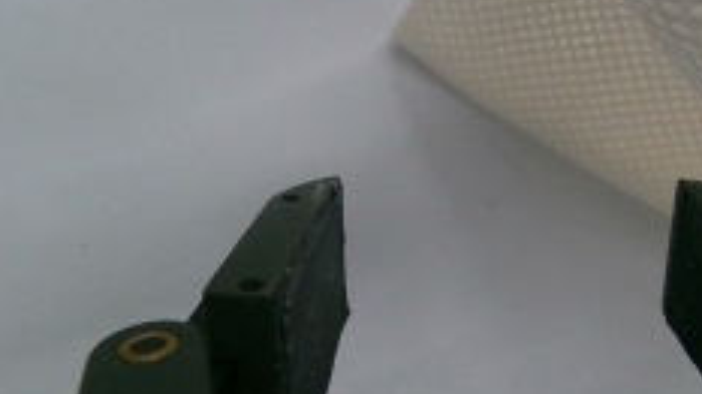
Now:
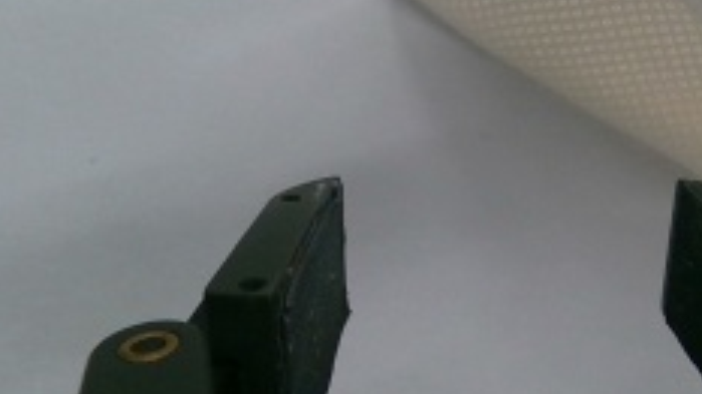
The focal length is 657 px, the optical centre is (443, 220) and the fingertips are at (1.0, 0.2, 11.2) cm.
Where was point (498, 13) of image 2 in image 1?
[503, 75]
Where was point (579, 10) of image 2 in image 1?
[587, 74]
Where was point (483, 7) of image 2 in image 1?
[488, 68]
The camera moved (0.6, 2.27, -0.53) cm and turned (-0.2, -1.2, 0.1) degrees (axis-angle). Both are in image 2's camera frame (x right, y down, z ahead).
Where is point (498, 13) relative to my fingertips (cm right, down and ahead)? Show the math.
Same point in image 1: (503, 75)
Lens distortion: small
Corrected for the turn = (503, 75) rotated by (0.2, 1.2, -0.1) degrees = (517, 72)
Disparity in y = 72 − 13 = 59 px
Pixels from centre = 72 − 220 = -148 px
Depth = (focal length × move down − pixels from centre × move ahead) ÷ disparity = (657 × 2.27 − (-148) × (-0.53)) ÷ 59 = (1491.39 − 78.44) ÷ 59 = 1412.95 ÷ 59 = 23.9 cm
Right of the camera = (x − centre x) × depth ÷ focal length = (498 − 443) × 23.9 ÷ 657 = 2.0 cm
Down from the camera = (y − centre y) × depth ÷ focal length = (13 − 220) × 23.9 ÷ 657 = -7.5 cm
From the fingertips = (right, down, depth) − fingertips = (2.0, -7.5, 23.9) − (1.0, 0.2, 11.2) = (1.0, -7.7, 12.7) cm
Is that point where the fingertips would close? no
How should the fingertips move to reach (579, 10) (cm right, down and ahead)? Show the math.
Same point in image 1: (587, 74)
Lens distortion: small
Corrected for the turn = (587, 74) rotated by (0.2, 1.2, -0.1) degrees = (601, 71)
Disparity in y = 71 − 10 = 61 px
Pixels from centre = 71 − 220 = -149 px
Depth = (focal length × move down − pixels from centre × move ahead) ÷ disparity = (657 × 2.27 − (-149) × (-0.53)) ÷ 61 = (1491.39 − 78.97) ÷ 61 = 1412.42 ÷ 61 = 23.2 cm
Right of the camera = (x − centre x) × depth ÷ focal length = (579 − 443) × 23.2 ÷ 657 = 4.8 cm
Down from the camera = (y − centre y) × depth ÷ focal length = (10 − 220) × 23.2 ÷ 657 = -7.4 cm
From the fingertips = (right, down, depth) − fingertips = (4.8, -7.4, 23.2) − (1.0, 0.2, 11.2) = (3.8, -7.6, 12.0) cm
Is that point where the fingertips would close? no
